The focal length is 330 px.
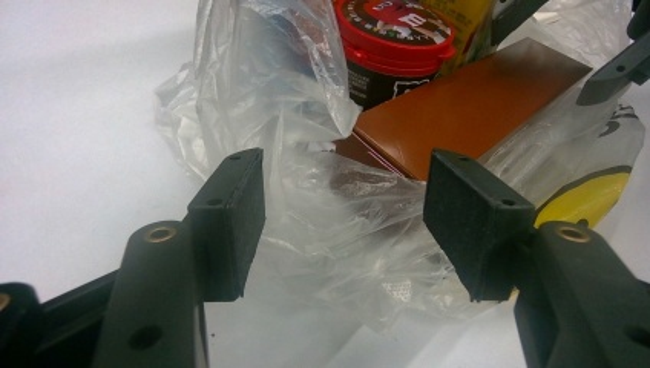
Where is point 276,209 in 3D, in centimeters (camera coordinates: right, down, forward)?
(-2.3, 1.2, 15.9)

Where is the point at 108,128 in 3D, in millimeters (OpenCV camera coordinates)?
(-131, -34, 199)

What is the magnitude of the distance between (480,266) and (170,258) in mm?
67

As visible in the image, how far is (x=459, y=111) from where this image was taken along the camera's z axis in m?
0.164

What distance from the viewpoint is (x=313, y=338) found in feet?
0.451

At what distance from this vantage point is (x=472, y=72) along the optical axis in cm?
19.3

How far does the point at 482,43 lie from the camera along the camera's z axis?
8.46 inches

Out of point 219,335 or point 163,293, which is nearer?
point 163,293

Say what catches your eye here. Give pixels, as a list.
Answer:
- open clear plastic bag (307,207)

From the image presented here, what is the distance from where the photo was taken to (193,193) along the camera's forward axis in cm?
17.6

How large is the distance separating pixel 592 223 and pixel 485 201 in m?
0.136

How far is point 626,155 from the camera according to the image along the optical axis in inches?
7.29

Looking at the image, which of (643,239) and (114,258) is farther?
(643,239)

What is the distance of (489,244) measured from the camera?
2.92 inches

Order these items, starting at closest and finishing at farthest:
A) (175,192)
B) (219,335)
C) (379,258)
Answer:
1. (219,335)
2. (379,258)
3. (175,192)

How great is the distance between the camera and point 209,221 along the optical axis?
0.233 feet
